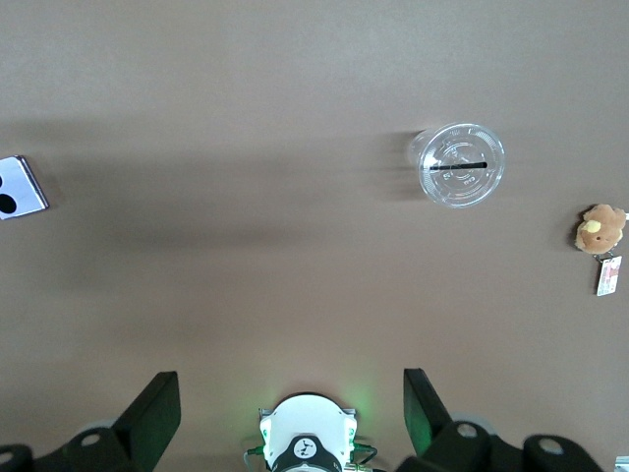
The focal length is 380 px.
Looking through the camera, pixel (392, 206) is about sixty centimetres away.
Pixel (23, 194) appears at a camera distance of fifty-seven centimetres.
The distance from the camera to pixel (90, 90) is fifty-four centimetres.
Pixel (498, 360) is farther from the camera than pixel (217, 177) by eleven centimetres.
